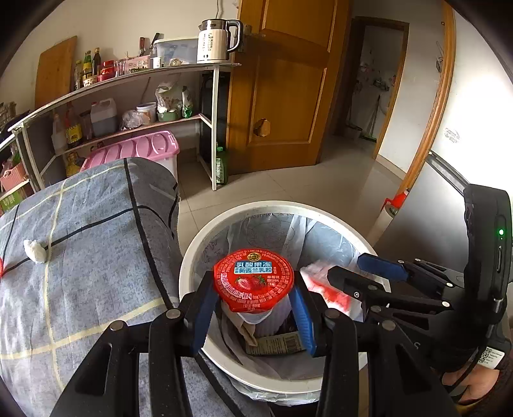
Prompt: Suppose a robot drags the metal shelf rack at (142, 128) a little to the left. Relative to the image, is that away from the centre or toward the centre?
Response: Away from the centre.

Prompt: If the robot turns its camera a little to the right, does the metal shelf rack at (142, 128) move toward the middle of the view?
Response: No.

